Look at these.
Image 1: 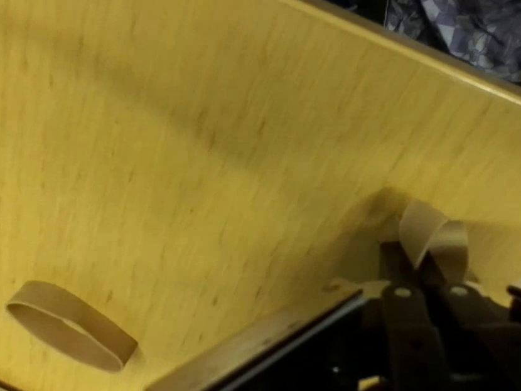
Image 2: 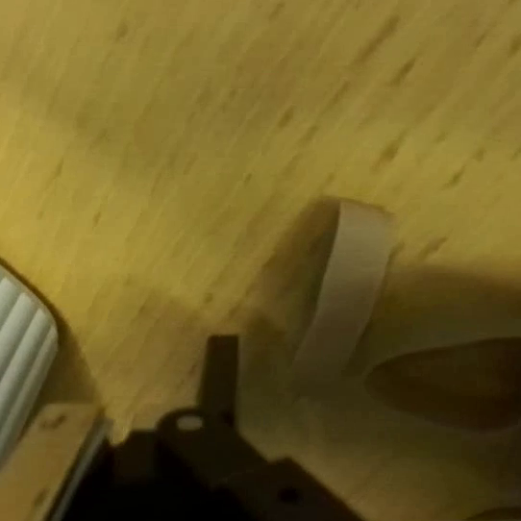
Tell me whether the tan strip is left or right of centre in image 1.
left
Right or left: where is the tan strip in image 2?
right
